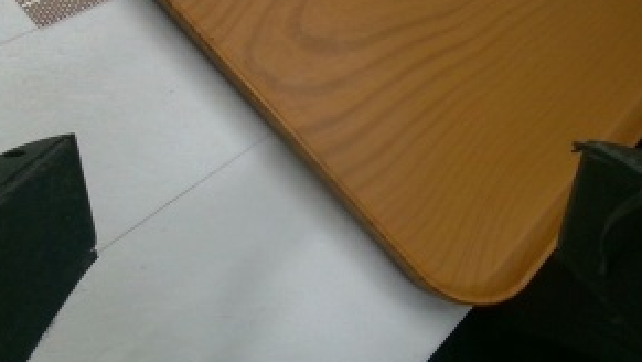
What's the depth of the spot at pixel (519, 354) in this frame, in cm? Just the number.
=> 19.1
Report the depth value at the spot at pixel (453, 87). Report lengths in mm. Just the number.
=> 235
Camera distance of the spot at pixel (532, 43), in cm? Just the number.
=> 26.5
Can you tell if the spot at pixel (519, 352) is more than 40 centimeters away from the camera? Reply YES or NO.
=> NO
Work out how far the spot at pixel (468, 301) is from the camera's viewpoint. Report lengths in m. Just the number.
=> 0.183
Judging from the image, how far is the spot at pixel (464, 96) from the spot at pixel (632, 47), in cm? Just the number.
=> 12.8
